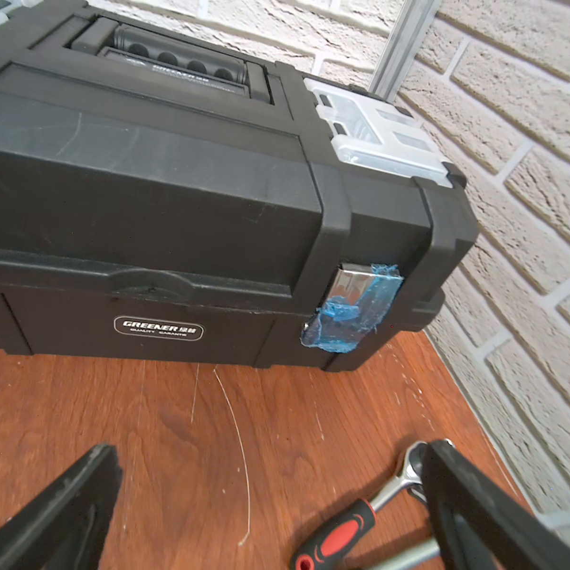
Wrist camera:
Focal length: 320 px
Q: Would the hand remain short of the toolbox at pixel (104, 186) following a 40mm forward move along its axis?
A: yes
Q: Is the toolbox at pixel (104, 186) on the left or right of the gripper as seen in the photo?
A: left
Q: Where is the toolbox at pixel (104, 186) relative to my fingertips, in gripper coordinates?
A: left by 81mm, up by 58mm, forward by 88mm
